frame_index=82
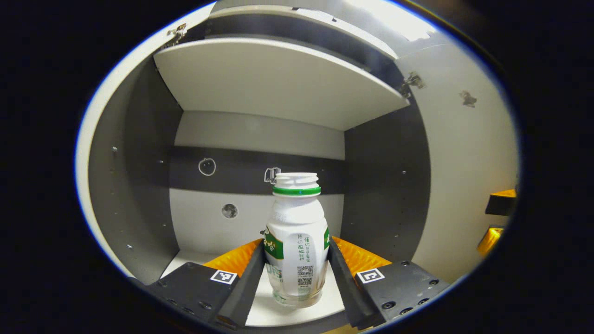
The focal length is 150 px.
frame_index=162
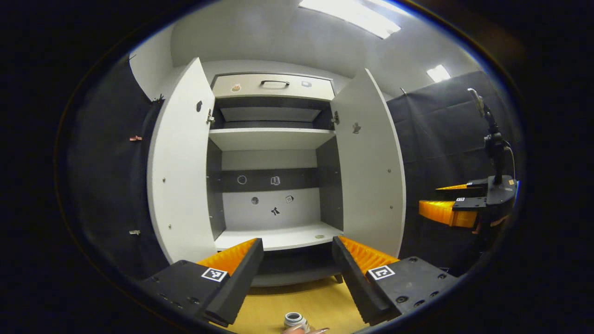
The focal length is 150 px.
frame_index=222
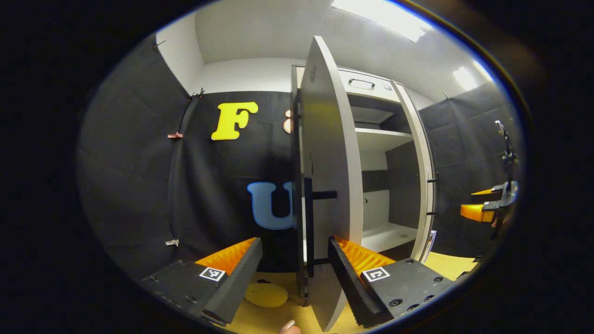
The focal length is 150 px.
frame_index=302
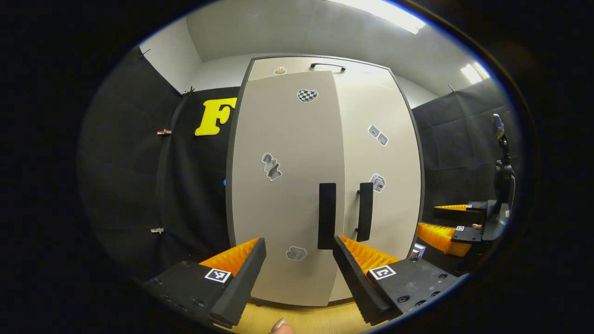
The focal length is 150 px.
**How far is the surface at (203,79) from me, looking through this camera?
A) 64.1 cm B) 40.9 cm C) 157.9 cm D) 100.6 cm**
D

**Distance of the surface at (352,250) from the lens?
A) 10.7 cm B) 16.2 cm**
A

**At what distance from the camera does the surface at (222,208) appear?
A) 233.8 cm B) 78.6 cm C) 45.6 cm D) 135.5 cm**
B

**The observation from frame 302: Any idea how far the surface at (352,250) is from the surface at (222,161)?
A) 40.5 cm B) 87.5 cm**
B

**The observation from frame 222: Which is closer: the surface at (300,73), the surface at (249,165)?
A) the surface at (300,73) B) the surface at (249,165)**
A

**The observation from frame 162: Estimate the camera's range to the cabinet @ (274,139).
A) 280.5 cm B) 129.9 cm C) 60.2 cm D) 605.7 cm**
C

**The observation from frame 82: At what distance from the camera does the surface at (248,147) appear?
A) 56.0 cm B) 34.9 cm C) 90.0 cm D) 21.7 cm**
B

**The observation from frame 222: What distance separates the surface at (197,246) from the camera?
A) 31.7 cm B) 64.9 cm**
B

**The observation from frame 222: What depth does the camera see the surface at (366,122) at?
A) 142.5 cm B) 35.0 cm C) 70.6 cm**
C

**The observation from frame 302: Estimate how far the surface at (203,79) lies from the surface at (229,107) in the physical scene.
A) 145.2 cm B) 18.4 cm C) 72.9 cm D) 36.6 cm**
C

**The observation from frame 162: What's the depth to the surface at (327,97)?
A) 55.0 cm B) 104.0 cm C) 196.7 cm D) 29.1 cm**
A

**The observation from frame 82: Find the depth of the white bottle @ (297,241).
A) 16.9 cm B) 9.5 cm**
B

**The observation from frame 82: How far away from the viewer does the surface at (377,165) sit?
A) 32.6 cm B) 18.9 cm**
A

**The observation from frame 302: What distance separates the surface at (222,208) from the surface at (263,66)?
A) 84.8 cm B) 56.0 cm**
A

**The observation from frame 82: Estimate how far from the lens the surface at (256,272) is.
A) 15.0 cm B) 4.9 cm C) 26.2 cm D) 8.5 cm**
D

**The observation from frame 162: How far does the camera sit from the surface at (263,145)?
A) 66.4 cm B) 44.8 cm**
A

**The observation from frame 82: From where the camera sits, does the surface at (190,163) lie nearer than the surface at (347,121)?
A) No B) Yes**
B

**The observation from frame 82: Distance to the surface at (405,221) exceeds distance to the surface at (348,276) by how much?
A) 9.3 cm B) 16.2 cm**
B

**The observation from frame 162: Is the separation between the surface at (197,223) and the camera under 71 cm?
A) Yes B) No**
A

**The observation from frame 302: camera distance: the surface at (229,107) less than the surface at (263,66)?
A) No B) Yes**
A

